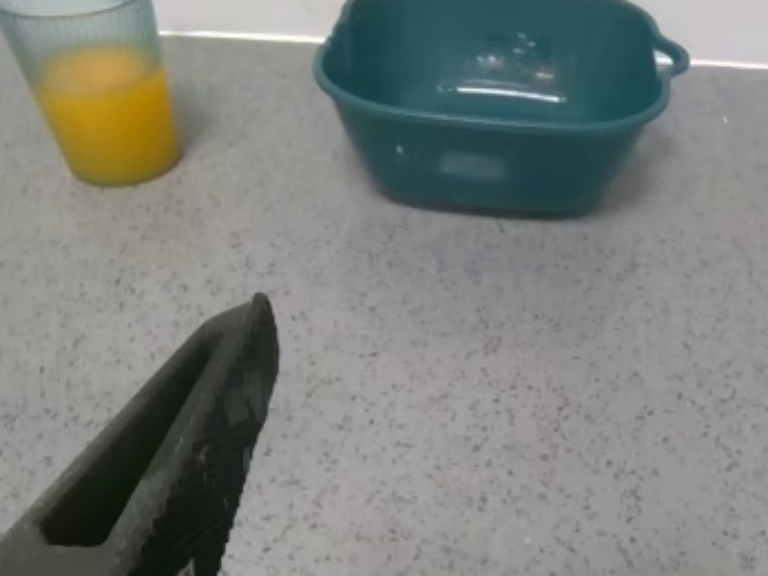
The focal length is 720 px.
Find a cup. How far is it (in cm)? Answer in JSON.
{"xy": [111, 56], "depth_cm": 40.9}
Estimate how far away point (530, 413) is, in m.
0.346
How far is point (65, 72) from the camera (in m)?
0.403
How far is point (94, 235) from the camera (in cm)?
42.7
